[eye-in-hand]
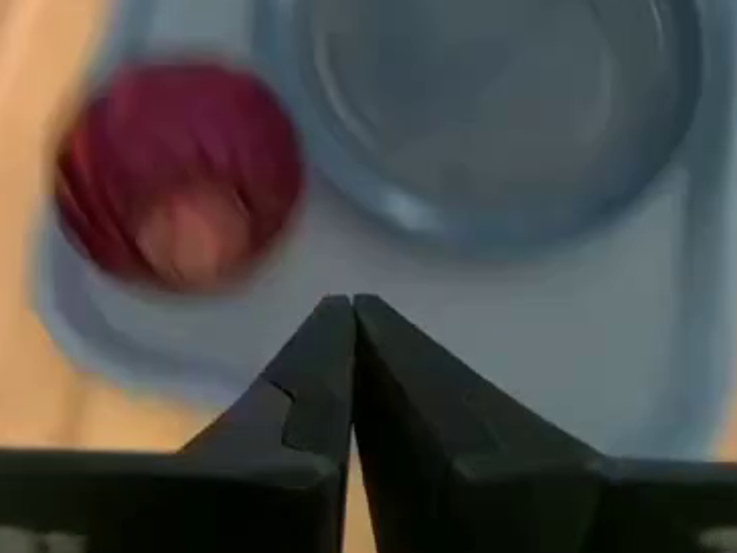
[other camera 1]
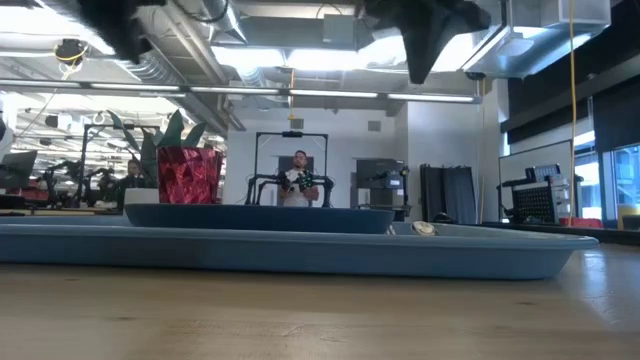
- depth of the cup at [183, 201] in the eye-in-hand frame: 24 centimeters.
